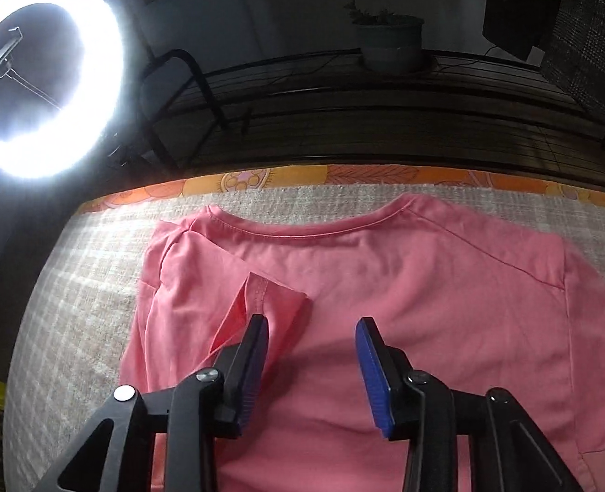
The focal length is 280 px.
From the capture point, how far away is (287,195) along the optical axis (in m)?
0.222

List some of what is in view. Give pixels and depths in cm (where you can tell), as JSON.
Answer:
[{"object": "checked blanket", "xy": [75, 279], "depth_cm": 26.0}, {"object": "pink T-shirt", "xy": [398, 297], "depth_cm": 15.4}, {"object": "ring light", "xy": [36, 85]}]

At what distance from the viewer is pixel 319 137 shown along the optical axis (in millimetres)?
749

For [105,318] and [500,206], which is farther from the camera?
[105,318]

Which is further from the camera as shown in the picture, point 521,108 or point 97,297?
point 521,108

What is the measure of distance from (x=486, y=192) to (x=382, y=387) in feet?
0.578

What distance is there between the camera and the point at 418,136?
2.193ft

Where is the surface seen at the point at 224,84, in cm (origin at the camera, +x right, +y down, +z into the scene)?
(-24.2, -49.6, 75.3)

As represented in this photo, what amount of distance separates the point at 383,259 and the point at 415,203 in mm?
47

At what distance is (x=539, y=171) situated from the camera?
0.524m

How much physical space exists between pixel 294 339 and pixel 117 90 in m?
0.324

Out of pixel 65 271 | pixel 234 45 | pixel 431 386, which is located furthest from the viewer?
pixel 234 45

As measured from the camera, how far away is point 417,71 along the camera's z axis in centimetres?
46.2

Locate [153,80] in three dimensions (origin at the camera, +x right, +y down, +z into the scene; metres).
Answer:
(-0.414, -0.456, 0.612)

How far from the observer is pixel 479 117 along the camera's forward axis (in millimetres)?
659

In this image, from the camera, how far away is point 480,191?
182 millimetres

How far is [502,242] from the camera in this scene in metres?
0.150

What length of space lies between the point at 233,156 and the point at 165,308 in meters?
0.700
